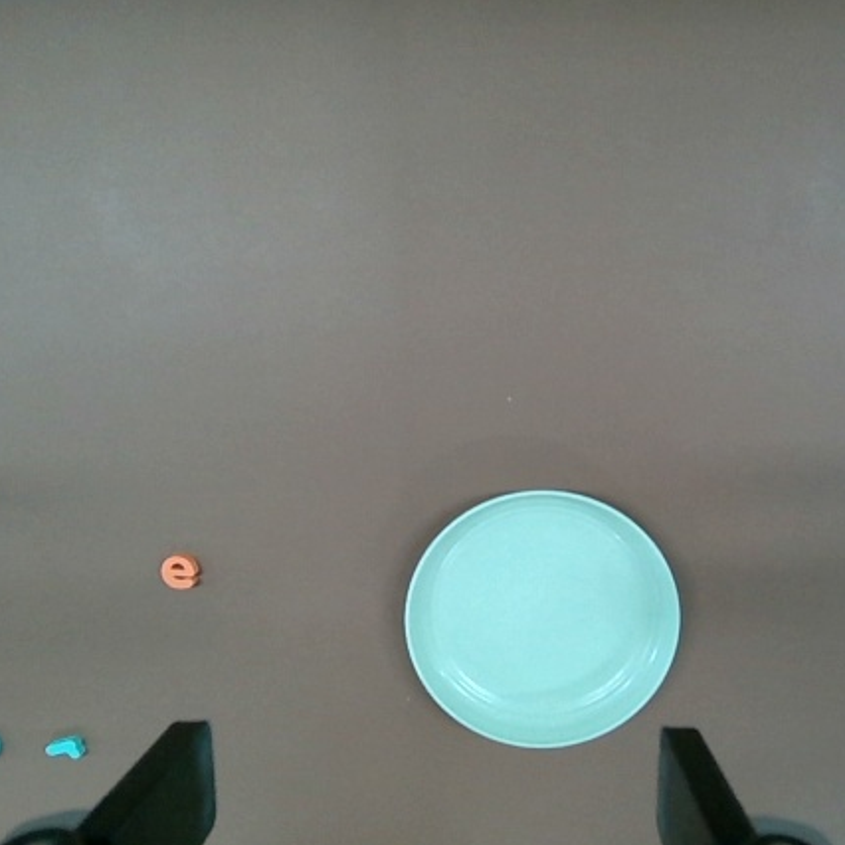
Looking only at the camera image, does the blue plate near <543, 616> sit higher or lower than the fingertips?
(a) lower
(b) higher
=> b
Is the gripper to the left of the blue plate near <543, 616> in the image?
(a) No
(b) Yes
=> b
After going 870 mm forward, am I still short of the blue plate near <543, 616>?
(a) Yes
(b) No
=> b
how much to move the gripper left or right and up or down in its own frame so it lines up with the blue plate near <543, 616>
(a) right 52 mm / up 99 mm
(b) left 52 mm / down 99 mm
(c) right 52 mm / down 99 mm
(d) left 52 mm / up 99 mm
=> c
